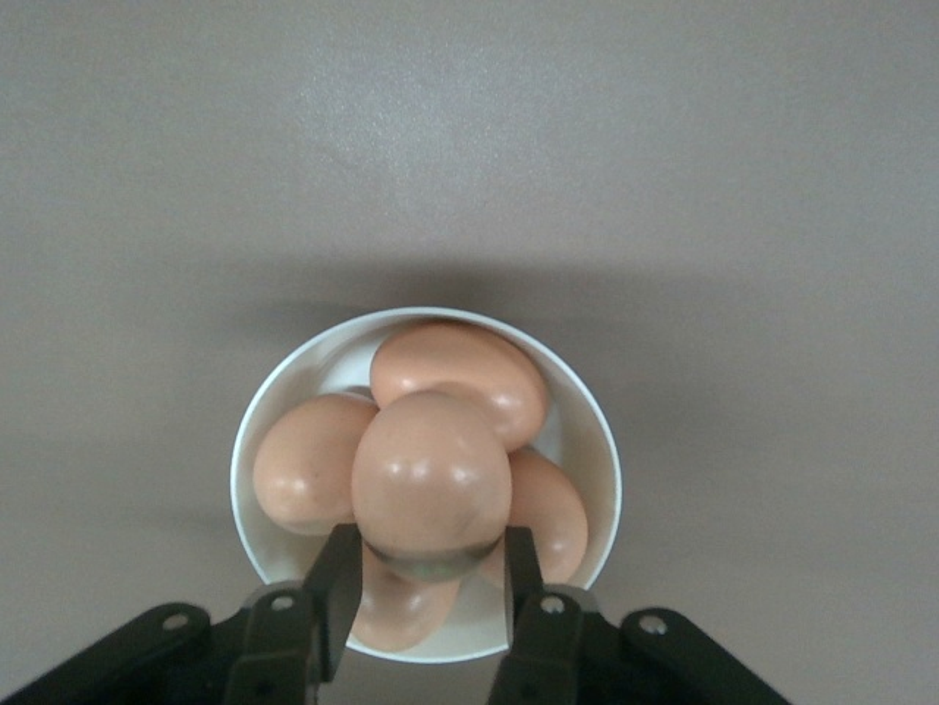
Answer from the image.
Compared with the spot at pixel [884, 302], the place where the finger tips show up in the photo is lower.
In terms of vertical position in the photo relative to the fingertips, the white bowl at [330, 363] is further up.
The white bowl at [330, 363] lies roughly 7 cm from the fingertips.
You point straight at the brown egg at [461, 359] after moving 1 cm to the right and 6 cm up.
